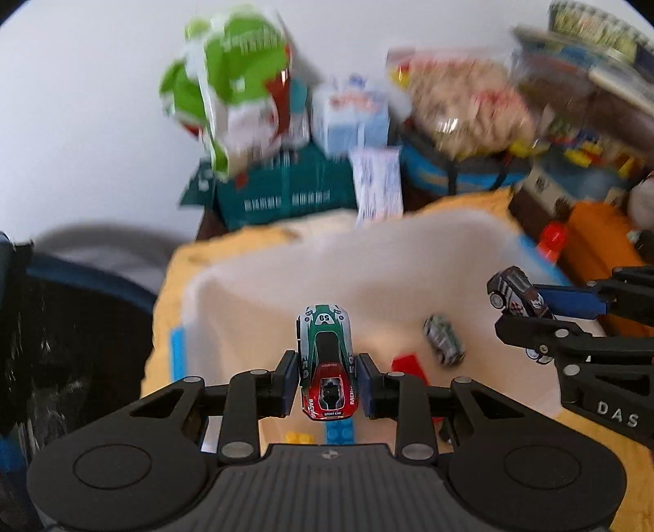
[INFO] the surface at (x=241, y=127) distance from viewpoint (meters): 0.366
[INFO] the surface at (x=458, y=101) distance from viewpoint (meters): 0.397
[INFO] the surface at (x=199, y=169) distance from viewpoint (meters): 0.515
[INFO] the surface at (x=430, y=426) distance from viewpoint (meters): 0.067
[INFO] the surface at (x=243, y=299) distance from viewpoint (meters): 0.223
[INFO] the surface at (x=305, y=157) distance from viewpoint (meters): 0.436
